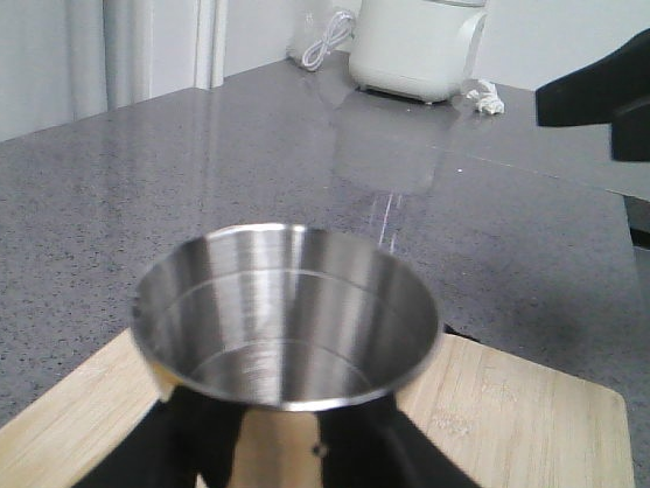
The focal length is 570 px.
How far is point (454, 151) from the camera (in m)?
0.799
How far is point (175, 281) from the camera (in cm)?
10.0
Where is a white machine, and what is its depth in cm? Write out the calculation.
Location: (414, 47)
Edge pixels: (351, 51), (475, 51)
Size in pixels = 475 − 351 = 124 px
True size ≈ 21.5 cm
Distance from the camera = focal length × true size ÷ size in pixels = 570 × 21.5 ÷ 124 = 98.8 cm
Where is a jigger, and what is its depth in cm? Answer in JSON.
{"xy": [272, 327], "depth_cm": 11.4}
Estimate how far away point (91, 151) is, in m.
0.619
